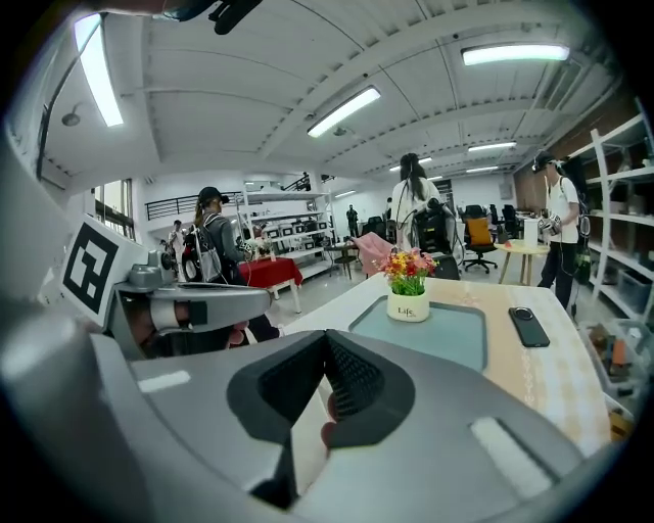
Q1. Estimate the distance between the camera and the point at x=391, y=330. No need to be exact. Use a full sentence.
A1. The camera's distance to the point at x=391, y=330 comes out to 0.4 m.

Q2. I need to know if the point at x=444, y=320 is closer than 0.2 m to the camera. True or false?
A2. false

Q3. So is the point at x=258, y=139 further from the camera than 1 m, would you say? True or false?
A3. true

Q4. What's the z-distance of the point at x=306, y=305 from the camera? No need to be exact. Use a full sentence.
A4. Measured from the camera, the point at x=306, y=305 is 2.2 m away.

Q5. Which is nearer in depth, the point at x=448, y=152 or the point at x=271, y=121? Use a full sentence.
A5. The nearer to the camera, of the point at x=448, y=152 and the point at x=271, y=121, is the point at x=271, y=121.

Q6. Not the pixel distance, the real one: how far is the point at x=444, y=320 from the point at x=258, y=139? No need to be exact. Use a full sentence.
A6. distance from the point at x=444, y=320 to the point at x=258, y=139 is roughly 3.5 m

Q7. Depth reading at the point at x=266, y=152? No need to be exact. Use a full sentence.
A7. The camera's distance to the point at x=266, y=152 comes out to 2.6 m.

